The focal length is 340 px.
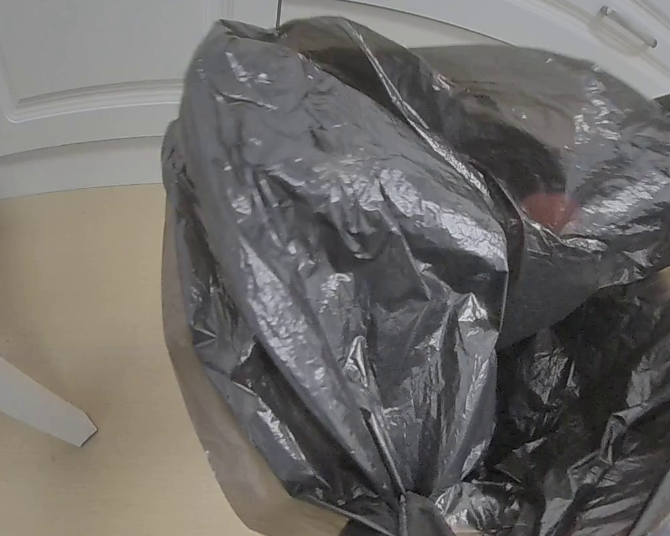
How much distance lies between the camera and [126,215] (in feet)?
1.47

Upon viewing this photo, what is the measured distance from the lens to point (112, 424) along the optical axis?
0.944 ft

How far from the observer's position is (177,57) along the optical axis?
34.9 cm

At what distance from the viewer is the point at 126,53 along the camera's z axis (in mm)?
331

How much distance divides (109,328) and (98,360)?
0.04m

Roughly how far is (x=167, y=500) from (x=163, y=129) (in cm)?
41.7

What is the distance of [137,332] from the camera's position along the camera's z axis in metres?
0.35

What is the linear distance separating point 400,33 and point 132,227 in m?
0.40

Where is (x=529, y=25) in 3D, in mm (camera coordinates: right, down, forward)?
(210, -294, 322)

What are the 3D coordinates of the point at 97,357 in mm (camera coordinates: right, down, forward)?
(-256, 85, 326)

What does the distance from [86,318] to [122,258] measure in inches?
3.47

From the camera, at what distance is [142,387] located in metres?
0.32

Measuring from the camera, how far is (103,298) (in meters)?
0.37

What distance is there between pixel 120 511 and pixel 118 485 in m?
0.02

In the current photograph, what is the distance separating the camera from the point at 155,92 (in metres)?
0.38

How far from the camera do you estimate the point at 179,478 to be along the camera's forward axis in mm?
267

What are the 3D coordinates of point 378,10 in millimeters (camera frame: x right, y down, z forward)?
(36, -275, 324)

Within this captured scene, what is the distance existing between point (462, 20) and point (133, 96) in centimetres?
38.3
